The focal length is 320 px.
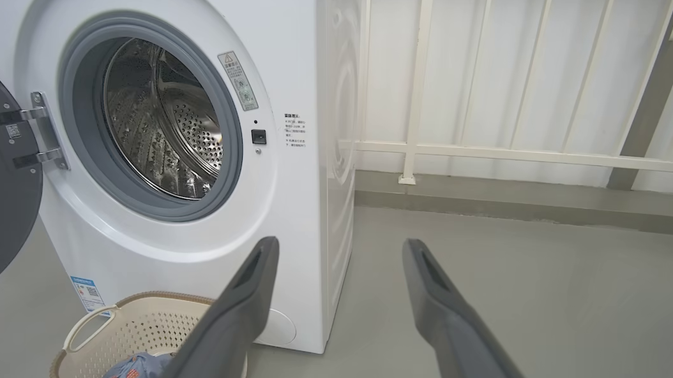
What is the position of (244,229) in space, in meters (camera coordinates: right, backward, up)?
(-0.156, -0.529, -0.070)

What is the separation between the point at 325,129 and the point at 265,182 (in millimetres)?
125

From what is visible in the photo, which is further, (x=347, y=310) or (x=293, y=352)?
(x=347, y=310)

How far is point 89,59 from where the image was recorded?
1.550 ft

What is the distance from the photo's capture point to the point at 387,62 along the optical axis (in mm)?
1147

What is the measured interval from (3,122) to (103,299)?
15.84 inches

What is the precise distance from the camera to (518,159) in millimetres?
1172

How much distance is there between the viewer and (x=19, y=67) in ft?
1.529

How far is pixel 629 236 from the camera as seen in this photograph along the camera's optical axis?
3.323 feet

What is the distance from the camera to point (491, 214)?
115.2 cm

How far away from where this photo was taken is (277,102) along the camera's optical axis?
419mm

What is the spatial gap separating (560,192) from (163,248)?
4.443 ft

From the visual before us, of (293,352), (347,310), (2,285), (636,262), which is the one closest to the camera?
(293,352)

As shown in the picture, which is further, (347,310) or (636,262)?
(636,262)

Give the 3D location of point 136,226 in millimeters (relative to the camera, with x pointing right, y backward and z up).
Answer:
(-375, -574, -71)

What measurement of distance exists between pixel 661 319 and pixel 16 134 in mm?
1341

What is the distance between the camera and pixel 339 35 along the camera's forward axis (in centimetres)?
49.1

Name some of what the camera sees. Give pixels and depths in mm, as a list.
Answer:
- white railing (530,150): 1186 mm
- basket (133,329): 591 mm
